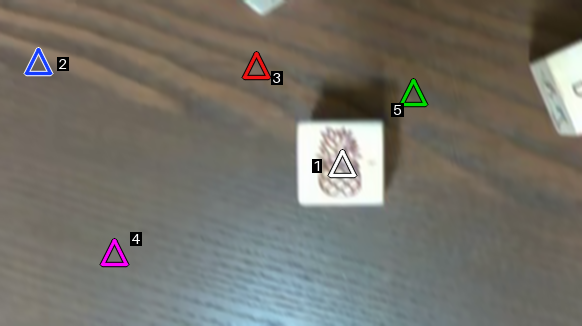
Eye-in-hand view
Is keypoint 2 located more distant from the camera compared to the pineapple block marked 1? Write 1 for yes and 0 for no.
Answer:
1
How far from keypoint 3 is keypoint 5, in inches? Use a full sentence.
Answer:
From keypoint 5 to keypoint 3 it is 2.5 inches.
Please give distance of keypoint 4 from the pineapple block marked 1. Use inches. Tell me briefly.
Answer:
Straight-line distance, keypoint 4 to the pineapple block marked 1: 4.2 inches.
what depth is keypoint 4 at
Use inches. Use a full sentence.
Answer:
The camera's distance to keypoint 4 comes out to 10.7 inches.
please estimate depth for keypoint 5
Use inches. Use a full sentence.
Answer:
Keypoint 5 appears at a camera distance of 9.8 inches.
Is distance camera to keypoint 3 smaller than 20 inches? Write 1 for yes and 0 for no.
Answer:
1
